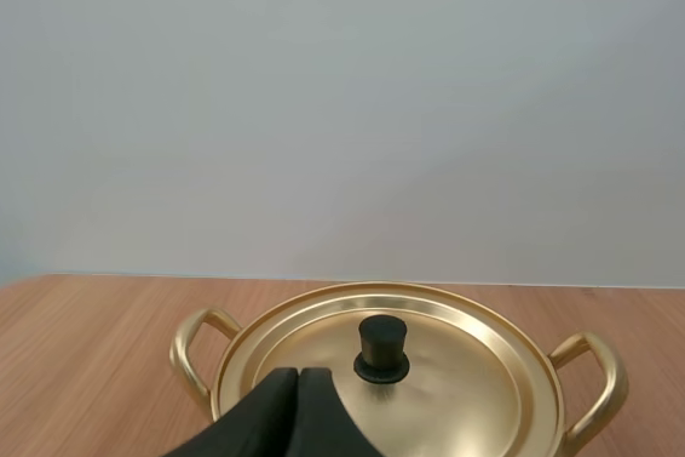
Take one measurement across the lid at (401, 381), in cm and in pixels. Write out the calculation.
Physical size ≈ 16.1 cm
Opposite edges: (255, 321), (557, 447)
Size in pixels = sqrt((557 - 255)^2 + (447 - 321)^2) = 327 px
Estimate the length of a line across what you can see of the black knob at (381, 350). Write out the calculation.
Physical size ≈ 3.2 cm
Opposite edges: (381, 315), (381, 383)
Size in pixels = 383 - 315 = 68 px
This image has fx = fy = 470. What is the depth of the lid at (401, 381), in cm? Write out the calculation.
Depth = focal length * physical size / size in pixels = 470 * 16.1 / 327 = 23.1 cm
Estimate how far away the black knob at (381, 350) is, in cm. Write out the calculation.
Depth = focal length * physical size / size in pixels = 470 * 3.2 / 68 = 22.1 cm
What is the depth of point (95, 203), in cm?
40.9
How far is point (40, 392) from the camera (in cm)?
31.4
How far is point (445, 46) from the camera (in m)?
0.338
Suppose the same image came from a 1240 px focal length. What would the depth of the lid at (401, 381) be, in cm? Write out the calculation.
Depth = focal length * physical size / size in pixels = 1240 * 16.1 / 327 = 61.1 cm
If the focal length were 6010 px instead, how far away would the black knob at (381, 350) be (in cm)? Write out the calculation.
Depth = focal length * physical size / size in pixels = 6010 * 3.2 / 68 = 282.8 cm
